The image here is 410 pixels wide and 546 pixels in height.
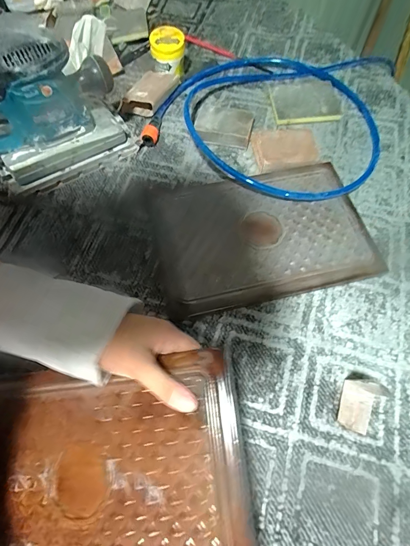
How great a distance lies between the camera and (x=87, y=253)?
1.597ft

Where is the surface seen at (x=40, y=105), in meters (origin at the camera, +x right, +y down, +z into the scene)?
(-0.230, -0.233, 0.453)

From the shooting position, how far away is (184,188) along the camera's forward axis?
1.744 feet

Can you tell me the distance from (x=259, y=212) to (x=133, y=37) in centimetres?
55.8

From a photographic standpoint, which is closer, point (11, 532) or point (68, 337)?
point (68, 337)

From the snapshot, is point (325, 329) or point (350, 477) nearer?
point (350, 477)

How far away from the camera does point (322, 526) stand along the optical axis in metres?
0.338

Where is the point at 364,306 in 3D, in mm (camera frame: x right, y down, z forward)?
(221, 46, 448)

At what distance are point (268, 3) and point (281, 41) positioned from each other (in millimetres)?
136

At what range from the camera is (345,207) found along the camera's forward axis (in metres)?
0.491

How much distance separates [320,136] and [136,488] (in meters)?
0.595

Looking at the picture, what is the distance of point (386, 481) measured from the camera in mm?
356

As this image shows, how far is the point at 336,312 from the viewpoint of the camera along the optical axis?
44.5cm

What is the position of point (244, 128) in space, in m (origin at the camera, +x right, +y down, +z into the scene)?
(0.070, -0.255, 0.572)

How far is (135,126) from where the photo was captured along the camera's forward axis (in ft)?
2.037

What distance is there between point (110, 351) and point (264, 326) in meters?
0.222

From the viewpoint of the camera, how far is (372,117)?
61.3 cm

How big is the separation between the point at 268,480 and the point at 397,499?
0.137m

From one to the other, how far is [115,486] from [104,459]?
0.99 inches

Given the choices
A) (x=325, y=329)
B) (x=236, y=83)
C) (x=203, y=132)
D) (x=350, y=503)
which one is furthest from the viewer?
(x=236, y=83)

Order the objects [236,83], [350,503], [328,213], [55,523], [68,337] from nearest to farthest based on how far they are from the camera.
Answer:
[68,337] < [55,523] < [350,503] < [328,213] < [236,83]

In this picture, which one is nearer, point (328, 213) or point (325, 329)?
point (325, 329)

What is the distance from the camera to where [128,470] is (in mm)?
295
